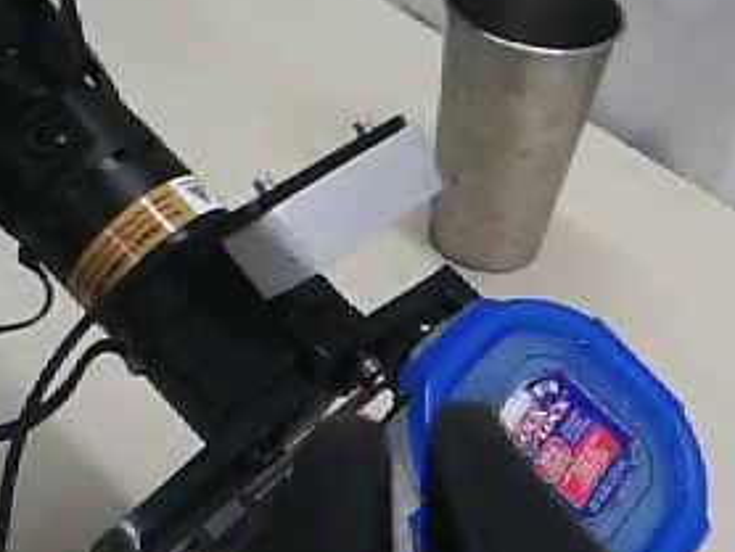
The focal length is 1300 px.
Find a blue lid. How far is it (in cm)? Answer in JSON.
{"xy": [588, 413], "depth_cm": 34.4}
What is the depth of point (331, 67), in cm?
81.1
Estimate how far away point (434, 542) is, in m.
0.10
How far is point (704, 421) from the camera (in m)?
0.62
